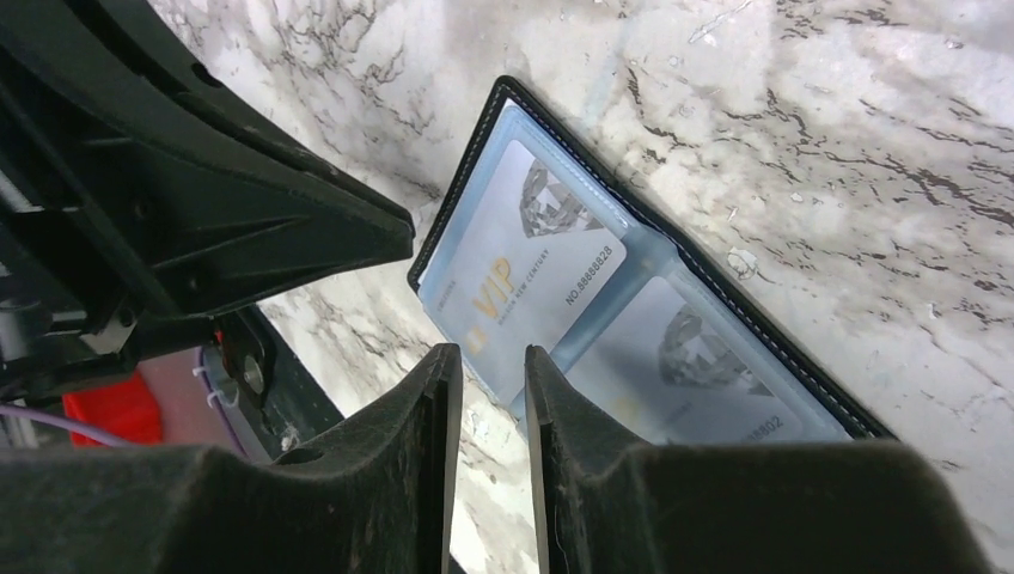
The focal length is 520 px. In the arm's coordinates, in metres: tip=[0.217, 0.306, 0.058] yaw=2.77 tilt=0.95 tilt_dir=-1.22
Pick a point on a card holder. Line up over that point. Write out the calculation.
Card holder: pixel (554, 266)
Where the gripper would land: (565, 329)
Gap right in the image ~ -0.004 m
Gap up in the image ~ 0.022 m
Image right, in the arm's axes = (cos(yaw), sin(yaw)) = (cos(2.77), sin(2.77)) = (-0.932, 0.363)
Image up, in the arm's axes = (-sin(yaw), cos(yaw)) = (-0.363, -0.932)
Move = gap right * image right + gap up * image up = -0.004 * (-0.932, 0.363) + 0.022 * (-0.363, -0.932) = (-0.004, -0.022) m
Target = tip + move = (0.217, 0.306) + (-0.004, -0.022) = (0.213, 0.284) m
Distance to move = sqrt((-0.004)**2 + (-0.022)**2) = 0.022 m
Lined up before moving (within 0.02 m)? 0.022 >= 0.02, so no
